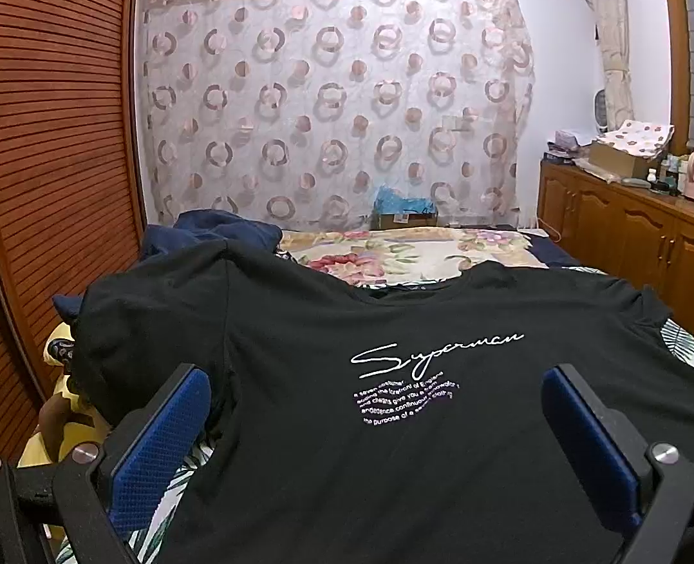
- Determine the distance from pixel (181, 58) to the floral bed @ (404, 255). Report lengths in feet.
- 5.5 ft
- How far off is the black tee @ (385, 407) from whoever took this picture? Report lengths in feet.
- 1.1 ft
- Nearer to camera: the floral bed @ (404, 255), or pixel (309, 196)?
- the floral bed @ (404, 255)
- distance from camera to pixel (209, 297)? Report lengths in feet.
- 1.2 ft
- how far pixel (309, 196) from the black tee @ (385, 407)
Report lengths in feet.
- 6.6 ft
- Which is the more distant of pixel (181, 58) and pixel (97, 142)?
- pixel (181, 58)
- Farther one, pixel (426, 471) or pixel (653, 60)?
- pixel (653, 60)
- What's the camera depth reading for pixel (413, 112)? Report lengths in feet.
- 6.7 ft
